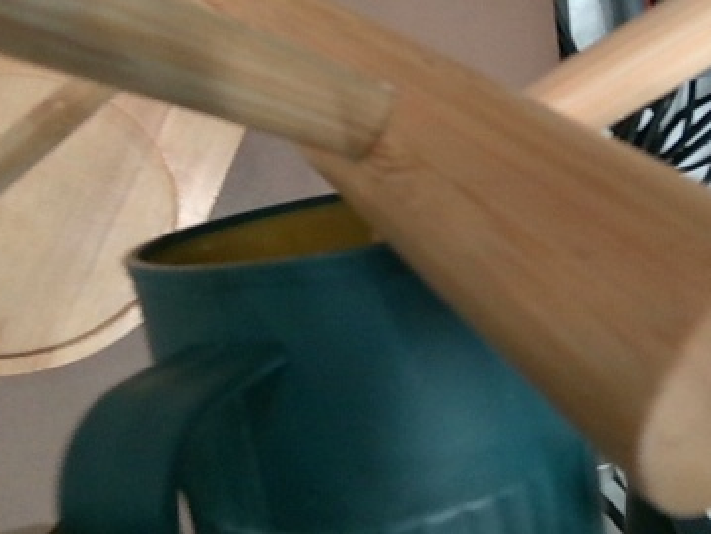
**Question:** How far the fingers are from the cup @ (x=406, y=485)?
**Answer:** 6.8 cm.

